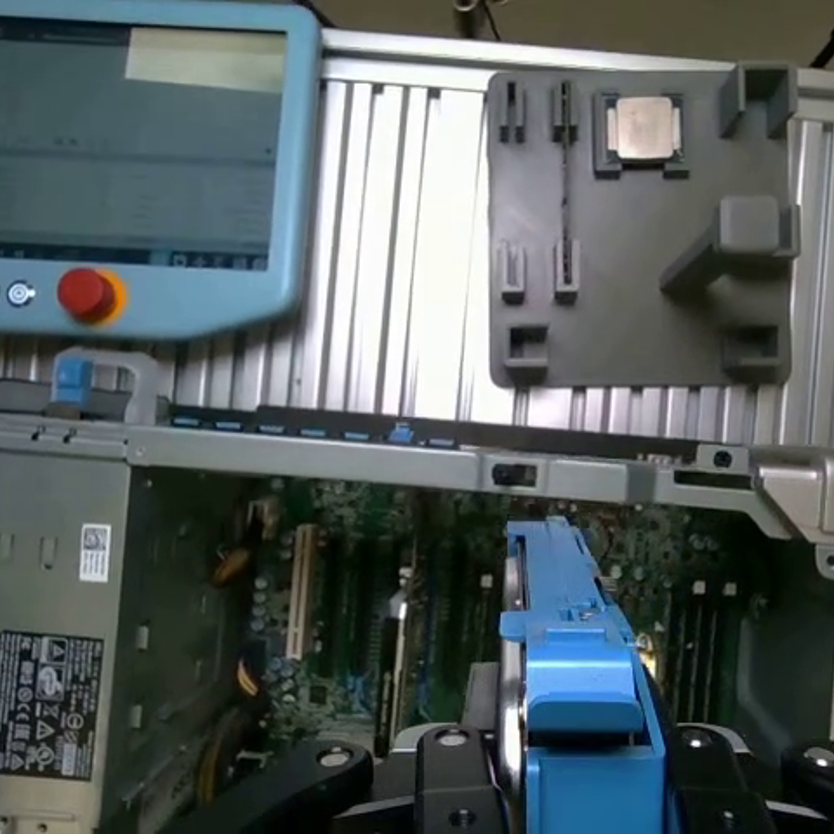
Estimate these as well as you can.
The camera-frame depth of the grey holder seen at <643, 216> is 469 millimeters.
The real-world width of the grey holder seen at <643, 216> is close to 198 millimeters.
